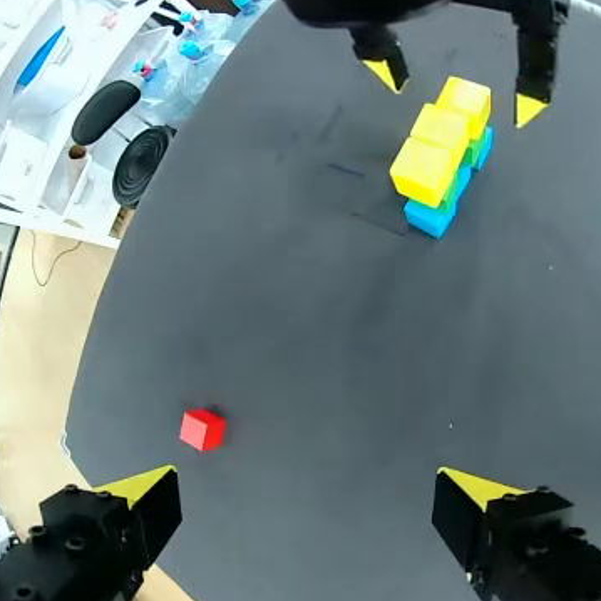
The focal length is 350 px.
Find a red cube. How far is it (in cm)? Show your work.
Position in the image: (200, 427)
Edge pixels: (183, 420), (221, 439)
Apparent size = √((221 - 183)² + (439 - 420)²) = 42 px
Real size ≈ 4.1 cm
Depth = focal length · real size / apparent size = 350 · 4.1 / 42 = 34.2 cm
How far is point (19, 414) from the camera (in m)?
2.028
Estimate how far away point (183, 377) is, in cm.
36.2
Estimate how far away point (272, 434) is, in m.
0.318
